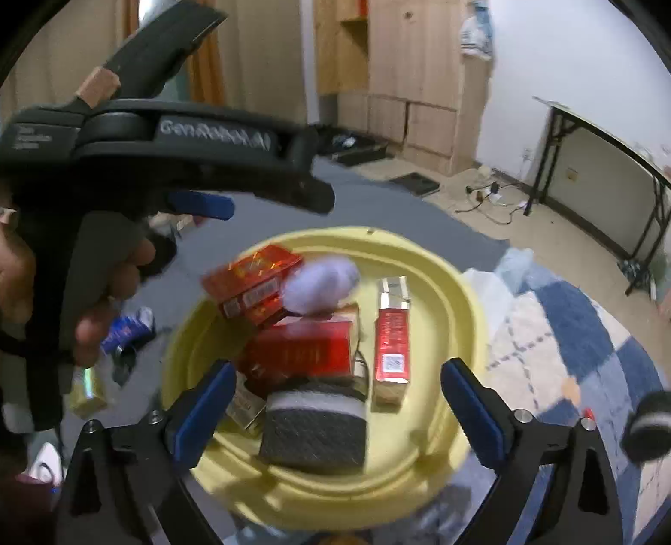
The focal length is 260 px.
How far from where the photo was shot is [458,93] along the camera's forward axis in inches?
53.21

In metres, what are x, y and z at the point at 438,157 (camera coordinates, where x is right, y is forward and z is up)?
(0.754, 1.746, 0.847)

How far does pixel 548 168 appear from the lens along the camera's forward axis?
1428 millimetres

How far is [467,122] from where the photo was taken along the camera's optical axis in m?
1.561

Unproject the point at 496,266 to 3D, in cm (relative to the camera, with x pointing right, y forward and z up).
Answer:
(18.2, 26.7, 0.9)

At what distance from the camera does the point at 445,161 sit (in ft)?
5.639

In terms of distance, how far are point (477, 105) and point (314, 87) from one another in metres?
1.454

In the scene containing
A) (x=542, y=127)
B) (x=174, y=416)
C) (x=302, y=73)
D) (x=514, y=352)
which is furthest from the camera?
(x=302, y=73)

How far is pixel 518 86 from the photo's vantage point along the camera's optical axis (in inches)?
49.98

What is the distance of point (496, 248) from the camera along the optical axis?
297 mm

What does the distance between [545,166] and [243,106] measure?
7.962 ft

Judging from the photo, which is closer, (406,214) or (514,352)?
(514,352)

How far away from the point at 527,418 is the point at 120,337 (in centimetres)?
35.6

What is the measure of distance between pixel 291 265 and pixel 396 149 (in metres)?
2.086

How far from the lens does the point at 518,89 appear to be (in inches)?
50.52

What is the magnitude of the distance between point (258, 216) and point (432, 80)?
70.71 inches

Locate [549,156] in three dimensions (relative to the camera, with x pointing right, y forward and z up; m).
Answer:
(1.568, 1.368, 0.876)

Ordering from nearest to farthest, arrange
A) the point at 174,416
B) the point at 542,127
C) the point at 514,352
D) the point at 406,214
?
the point at 174,416 < the point at 514,352 < the point at 406,214 < the point at 542,127

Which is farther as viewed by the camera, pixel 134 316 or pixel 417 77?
pixel 417 77

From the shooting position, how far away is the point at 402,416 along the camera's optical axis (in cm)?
16.8

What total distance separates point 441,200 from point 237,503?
1.661 meters

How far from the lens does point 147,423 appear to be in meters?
0.060

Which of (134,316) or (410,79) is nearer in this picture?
(134,316)
